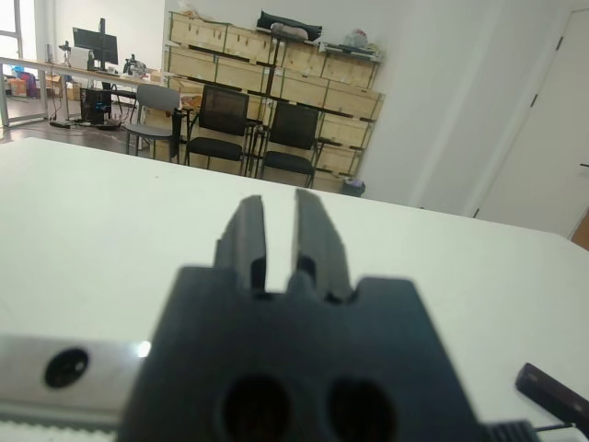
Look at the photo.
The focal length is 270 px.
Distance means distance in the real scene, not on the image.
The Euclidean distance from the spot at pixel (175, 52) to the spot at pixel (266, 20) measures 93 cm.
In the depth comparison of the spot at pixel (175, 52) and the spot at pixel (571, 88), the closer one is the spot at pixel (571, 88).
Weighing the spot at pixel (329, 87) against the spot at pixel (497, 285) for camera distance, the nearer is the spot at pixel (497, 285).
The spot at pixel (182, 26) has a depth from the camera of 256 cm.
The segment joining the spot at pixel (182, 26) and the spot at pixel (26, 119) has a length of 221 cm.
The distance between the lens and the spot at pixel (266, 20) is 255 cm.
